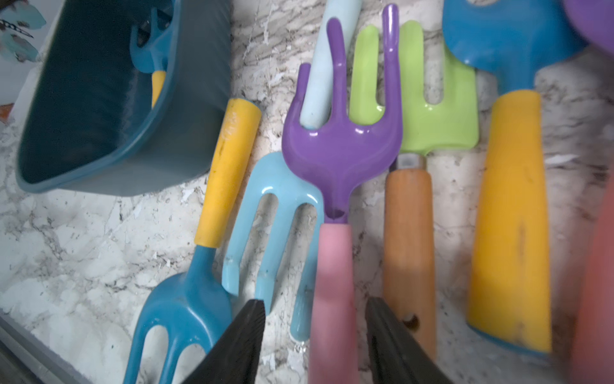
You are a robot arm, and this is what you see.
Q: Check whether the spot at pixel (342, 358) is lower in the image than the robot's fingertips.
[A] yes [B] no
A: [A] yes
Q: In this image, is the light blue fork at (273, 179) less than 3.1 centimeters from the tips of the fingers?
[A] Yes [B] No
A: [B] No
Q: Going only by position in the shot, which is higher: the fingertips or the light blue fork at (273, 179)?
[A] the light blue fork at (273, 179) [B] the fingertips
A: [A] the light blue fork at (273, 179)
